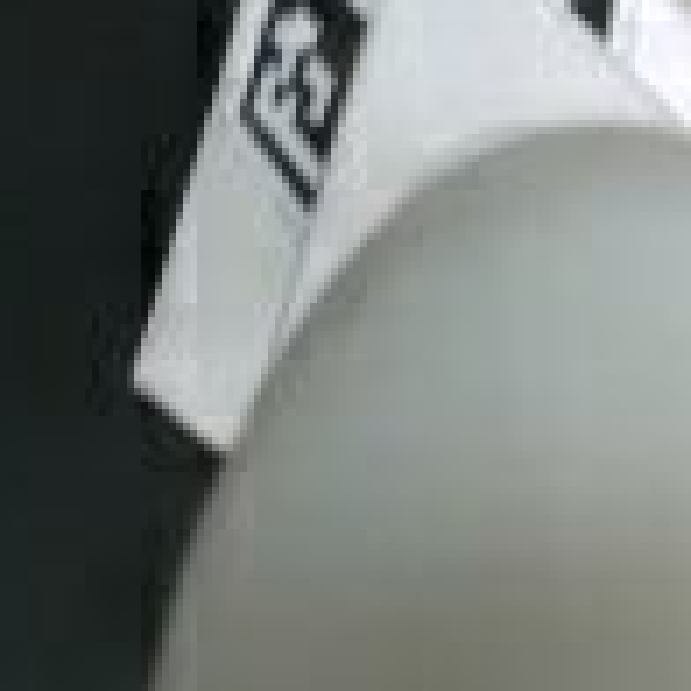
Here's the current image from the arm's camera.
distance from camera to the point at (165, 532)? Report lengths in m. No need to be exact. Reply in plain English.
Depth: 0.21 metres.
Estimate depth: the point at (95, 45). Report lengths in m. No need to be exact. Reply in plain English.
The depth is 0.20 metres.
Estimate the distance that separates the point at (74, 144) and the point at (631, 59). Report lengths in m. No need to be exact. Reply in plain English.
Straight line: 0.10 metres.
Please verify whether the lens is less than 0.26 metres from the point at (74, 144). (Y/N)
Y.
